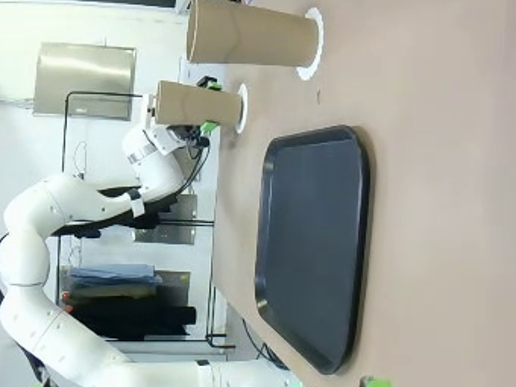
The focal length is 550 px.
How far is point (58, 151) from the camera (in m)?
4.250
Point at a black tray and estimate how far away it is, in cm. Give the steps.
Position in the image: (310, 257)
Opposite edges: (303, 356), (320, 130)
Apparent size = √((320 − 303)² + (356 − 130)²) = 227 px
Real size ≈ 26.3 cm
Distance from the camera = focal length × real size / apparent size = 550 × 26.3 / 227 = 63.7 cm
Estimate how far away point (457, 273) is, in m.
0.370
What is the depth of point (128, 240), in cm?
440.2
